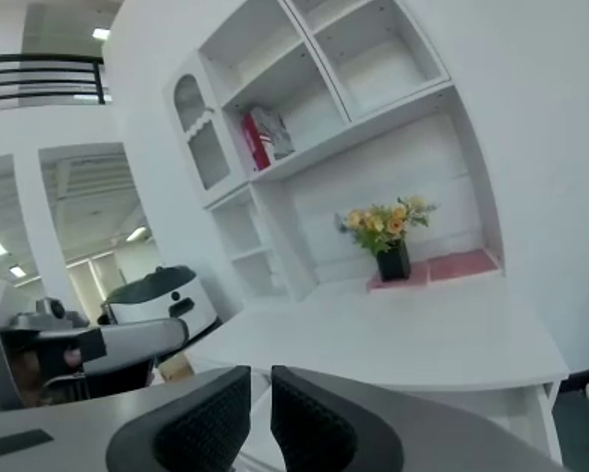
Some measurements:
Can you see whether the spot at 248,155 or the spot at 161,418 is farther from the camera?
spot at 248,155
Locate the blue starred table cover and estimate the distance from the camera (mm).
blue starred table cover not visible
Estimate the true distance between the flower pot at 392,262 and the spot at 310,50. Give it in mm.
712
